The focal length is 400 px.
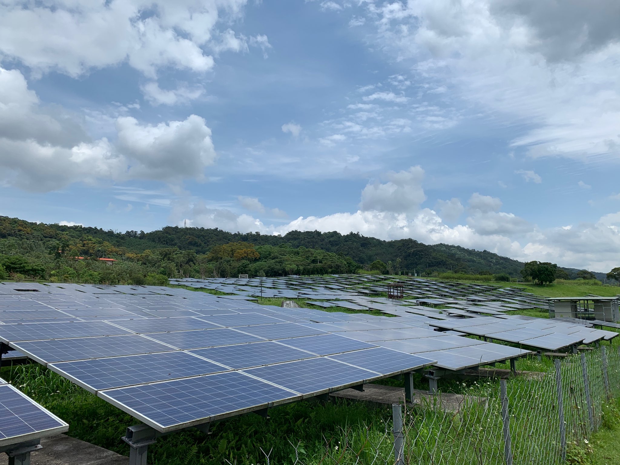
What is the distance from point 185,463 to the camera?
5910 mm

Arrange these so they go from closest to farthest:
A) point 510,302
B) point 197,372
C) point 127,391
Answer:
point 127,391 < point 197,372 < point 510,302

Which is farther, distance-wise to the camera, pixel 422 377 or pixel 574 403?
pixel 422 377

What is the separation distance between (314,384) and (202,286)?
4383cm

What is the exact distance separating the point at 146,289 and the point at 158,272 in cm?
2934

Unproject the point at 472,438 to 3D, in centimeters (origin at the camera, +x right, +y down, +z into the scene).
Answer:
(219, 279, 538)

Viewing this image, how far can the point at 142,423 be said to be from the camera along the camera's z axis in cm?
504

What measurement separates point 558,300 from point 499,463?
38351 millimetres

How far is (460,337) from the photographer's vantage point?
13.4m

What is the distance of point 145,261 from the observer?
78000 millimetres

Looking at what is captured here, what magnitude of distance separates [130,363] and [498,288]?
78.8 m

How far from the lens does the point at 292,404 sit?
8.50m

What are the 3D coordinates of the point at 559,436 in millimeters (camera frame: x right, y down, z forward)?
(4085, 3337, 6516)

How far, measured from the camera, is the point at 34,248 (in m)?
57.2

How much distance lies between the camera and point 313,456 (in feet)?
18.5

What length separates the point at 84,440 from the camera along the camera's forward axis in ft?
22.4

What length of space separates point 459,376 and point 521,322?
1336cm

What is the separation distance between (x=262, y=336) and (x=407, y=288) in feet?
193

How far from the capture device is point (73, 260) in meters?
50.5

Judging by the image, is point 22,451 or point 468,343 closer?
point 22,451

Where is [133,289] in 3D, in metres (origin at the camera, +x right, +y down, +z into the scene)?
(-13.94, 4.52, 31.53)

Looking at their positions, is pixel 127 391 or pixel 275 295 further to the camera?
pixel 275 295

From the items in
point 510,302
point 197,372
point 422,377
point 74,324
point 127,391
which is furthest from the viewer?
point 510,302
